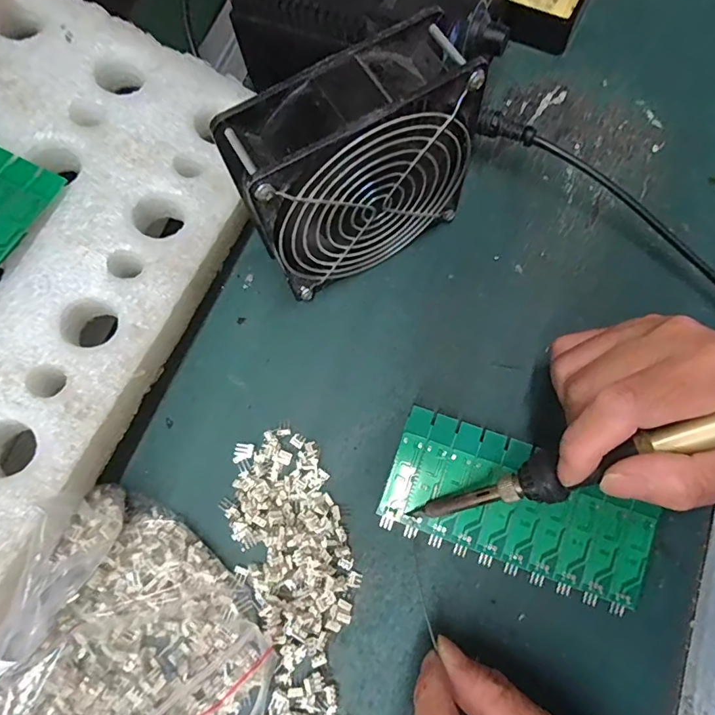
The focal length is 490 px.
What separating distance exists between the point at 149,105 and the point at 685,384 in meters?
0.307

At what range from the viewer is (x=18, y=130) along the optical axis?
268 mm

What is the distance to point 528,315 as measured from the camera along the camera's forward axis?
0.303 metres

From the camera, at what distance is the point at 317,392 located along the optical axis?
0.966 ft

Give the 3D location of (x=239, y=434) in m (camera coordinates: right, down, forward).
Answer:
(-0.070, 0.045, 0.290)

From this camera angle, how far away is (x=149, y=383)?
27.6 cm

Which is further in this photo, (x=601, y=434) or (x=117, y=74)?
(x=117, y=74)

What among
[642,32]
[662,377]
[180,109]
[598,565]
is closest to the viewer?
[662,377]

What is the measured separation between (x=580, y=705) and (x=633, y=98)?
14.92 inches

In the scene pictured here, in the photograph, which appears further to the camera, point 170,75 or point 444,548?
point 170,75

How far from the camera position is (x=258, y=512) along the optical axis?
272mm

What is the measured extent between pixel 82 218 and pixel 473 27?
246mm

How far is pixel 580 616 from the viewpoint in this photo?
0.830 feet

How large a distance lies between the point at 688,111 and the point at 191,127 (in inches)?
13.08

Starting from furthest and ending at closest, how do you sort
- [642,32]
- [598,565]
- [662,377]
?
[642,32] > [598,565] > [662,377]

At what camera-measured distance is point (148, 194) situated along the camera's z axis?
10.92 inches

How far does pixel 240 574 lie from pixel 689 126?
40.5 cm

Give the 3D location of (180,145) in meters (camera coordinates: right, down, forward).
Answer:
(-0.101, -0.121, 0.285)

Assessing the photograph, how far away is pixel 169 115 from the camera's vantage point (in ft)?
0.947

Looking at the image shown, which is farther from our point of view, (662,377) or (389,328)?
(389,328)

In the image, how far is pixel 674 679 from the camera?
9.53 inches

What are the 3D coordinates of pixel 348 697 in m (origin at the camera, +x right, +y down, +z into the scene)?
(-0.004, 0.173, 0.248)

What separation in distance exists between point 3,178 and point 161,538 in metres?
0.201
